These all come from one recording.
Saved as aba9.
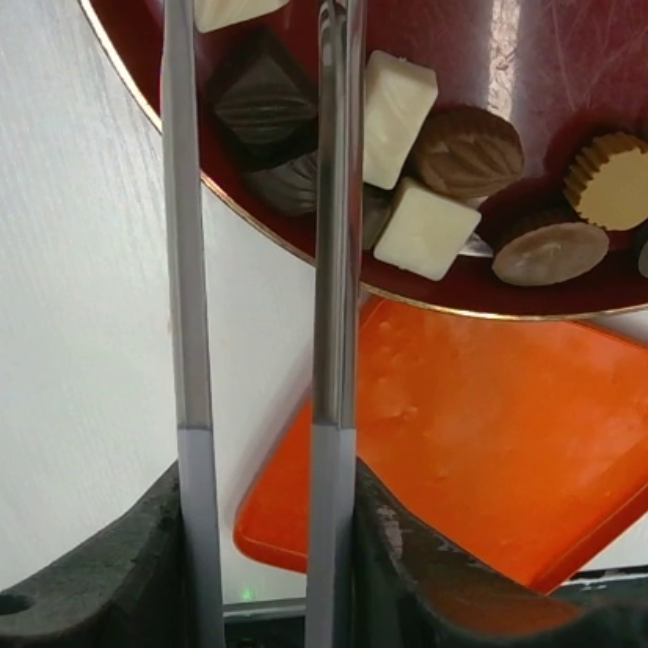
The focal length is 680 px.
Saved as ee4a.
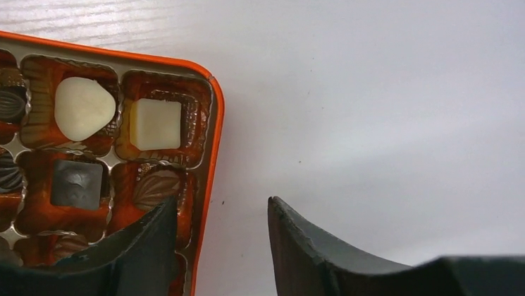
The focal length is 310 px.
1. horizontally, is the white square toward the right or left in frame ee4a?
Left.
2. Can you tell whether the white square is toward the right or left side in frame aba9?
Right.
